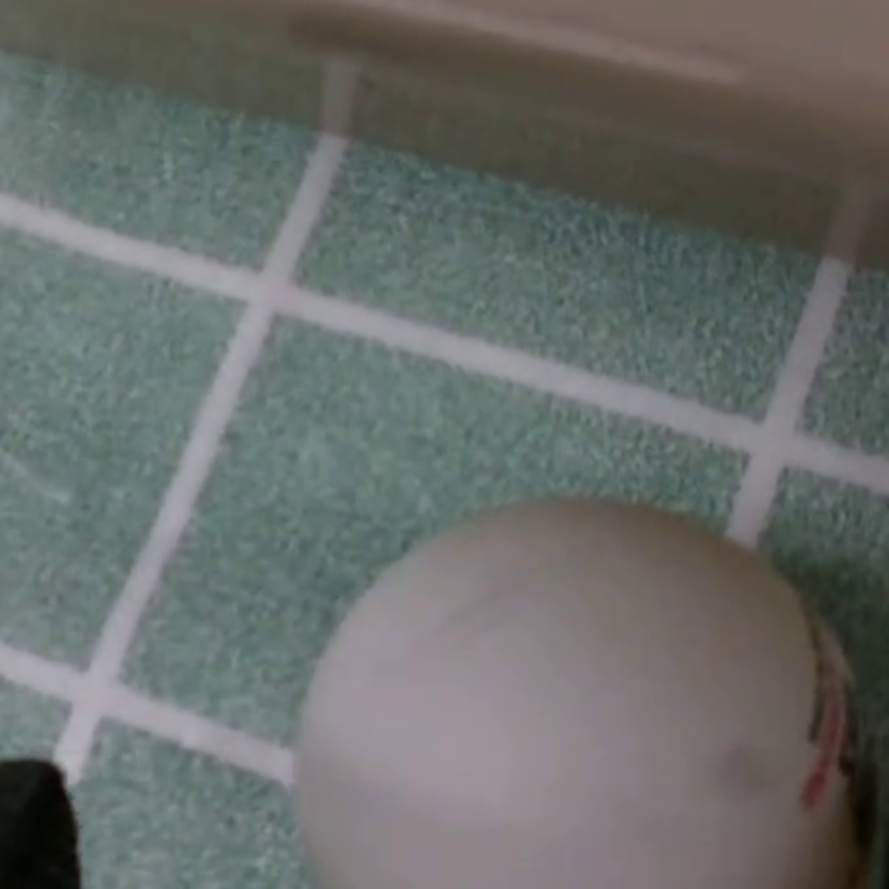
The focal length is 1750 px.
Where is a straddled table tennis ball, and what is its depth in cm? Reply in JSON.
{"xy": [580, 733], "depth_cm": 10.3}
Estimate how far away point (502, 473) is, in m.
0.148
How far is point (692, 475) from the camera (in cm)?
14.5
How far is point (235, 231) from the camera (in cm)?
15.9
